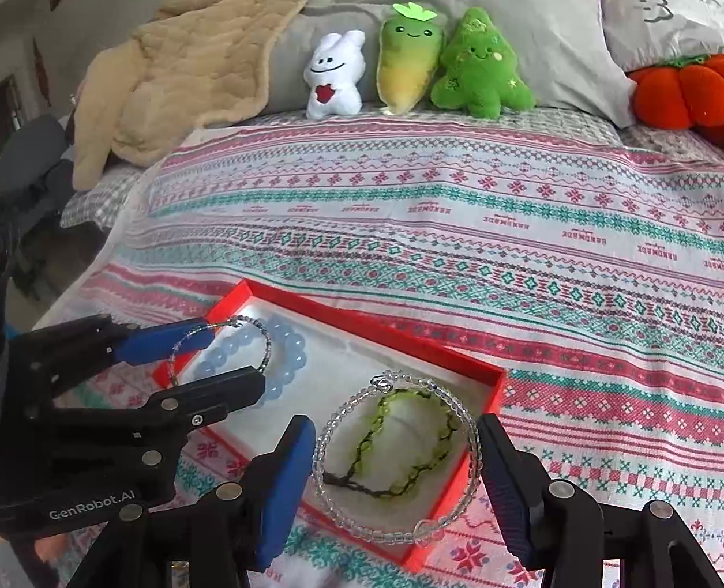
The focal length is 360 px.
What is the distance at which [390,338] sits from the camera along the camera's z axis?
17.5 centimetres

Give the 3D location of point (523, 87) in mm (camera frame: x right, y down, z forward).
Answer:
(244, -338, 455)

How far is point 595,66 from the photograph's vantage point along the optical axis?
440 mm

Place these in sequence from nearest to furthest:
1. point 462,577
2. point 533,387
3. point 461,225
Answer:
point 462,577 < point 533,387 < point 461,225

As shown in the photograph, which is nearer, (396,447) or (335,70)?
(396,447)

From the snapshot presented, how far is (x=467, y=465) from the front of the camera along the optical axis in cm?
11.7

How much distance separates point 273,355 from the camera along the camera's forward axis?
19.6cm

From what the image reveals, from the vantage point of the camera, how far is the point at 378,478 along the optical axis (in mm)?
137

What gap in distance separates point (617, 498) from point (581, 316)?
0.124 metres

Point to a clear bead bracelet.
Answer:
[472,428]

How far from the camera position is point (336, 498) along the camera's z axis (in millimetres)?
133

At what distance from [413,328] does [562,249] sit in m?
0.147

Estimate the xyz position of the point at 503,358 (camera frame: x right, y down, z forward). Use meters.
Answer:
(0.084, 0.038, 0.197)

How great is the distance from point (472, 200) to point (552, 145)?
0.432ft

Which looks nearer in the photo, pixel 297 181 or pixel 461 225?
pixel 461 225

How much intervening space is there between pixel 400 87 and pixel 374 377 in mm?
520

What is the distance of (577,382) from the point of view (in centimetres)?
17.2

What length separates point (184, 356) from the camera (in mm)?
202
